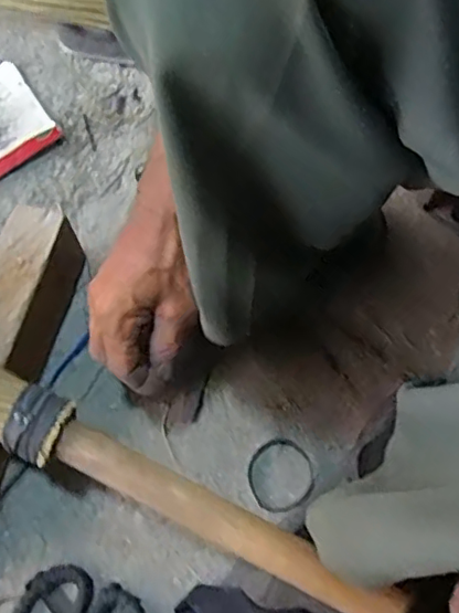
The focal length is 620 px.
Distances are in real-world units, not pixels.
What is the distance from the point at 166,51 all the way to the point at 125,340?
26.9cm

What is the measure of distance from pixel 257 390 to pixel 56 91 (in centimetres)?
42.7

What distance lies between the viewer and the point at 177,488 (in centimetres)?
45.1

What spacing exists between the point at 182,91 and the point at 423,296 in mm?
451

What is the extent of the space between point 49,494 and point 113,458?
13.9cm

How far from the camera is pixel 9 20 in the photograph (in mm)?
737

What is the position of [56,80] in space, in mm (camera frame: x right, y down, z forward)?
(-206, -270, 716)

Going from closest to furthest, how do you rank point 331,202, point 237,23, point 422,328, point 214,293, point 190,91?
point 237,23 < point 190,91 < point 331,202 < point 214,293 < point 422,328

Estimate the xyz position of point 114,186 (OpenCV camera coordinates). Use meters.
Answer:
(-0.127, -0.132, 0.666)

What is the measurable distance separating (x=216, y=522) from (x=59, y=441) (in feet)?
0.42

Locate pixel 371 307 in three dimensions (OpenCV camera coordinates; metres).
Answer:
(0.137, 0.001, 0.601)

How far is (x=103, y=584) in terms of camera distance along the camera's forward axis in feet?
1.74

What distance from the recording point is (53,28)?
73.6cm

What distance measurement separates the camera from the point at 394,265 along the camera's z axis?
60.3 centimetres

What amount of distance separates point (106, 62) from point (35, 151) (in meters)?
0.15

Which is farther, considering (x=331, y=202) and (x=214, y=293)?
(x=214, y=293)

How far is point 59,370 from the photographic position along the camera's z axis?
59.0 centimetres

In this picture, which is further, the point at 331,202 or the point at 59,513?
the point at 59,513

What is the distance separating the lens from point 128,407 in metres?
0.58

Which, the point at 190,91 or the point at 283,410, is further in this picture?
the point at 283,410

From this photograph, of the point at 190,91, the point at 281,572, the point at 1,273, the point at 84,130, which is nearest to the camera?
the point at 190,91

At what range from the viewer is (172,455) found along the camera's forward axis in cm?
56.2

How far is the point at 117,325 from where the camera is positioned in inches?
16.43
